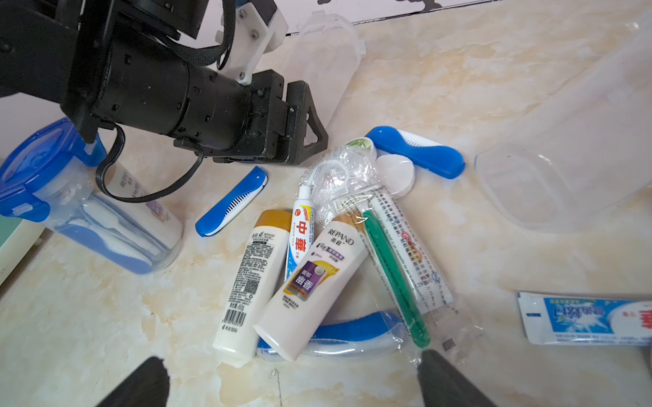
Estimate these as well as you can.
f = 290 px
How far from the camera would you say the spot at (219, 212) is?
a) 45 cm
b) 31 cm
b
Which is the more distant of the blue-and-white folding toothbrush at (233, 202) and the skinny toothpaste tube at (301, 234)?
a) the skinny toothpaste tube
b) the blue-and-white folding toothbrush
b
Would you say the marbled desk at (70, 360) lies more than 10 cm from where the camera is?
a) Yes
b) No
a
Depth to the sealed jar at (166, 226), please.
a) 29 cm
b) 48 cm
a
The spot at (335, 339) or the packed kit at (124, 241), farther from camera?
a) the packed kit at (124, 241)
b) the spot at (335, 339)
a
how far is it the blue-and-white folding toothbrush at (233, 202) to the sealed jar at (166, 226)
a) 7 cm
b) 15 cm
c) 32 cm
a
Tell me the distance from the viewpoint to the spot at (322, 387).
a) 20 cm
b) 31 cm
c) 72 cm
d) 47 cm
a
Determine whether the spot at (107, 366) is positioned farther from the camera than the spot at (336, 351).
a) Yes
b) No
a
